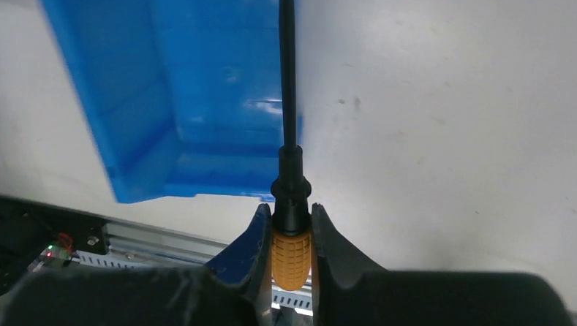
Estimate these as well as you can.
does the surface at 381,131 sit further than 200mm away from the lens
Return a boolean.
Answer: true
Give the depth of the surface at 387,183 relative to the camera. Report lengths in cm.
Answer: approx. 36.3cm
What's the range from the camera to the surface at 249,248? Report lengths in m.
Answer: approx. 0.088m
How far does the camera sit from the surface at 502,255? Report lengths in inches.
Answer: approx. 15.8in
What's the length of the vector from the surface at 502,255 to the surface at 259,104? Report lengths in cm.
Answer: approx. 36.9cm
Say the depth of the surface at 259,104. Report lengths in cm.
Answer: approx. 32.8cm
